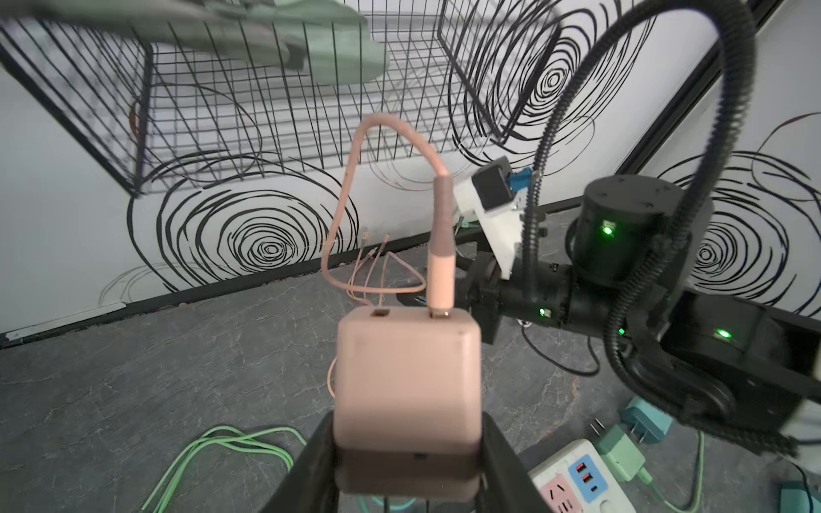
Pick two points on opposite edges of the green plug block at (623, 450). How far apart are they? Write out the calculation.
True span ~ 4.5 cm
Opposite edges: (606, 464), (634, 443)
Span in the image = sqrt((634 - 606)**2 + (464 - 443)**2) = 35 px
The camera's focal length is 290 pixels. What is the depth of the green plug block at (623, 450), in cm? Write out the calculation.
Depth = focal length * true span / span in the image = 290 * 4.5 / 35 = 37.3 cm
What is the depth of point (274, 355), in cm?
40.4
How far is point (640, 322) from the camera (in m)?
0.197
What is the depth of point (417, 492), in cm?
7.7
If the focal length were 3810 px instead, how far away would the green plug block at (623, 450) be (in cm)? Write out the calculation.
Depth = focal length * true span / span in the image = 3810 * 4.5 / 35 = 489.9 cm
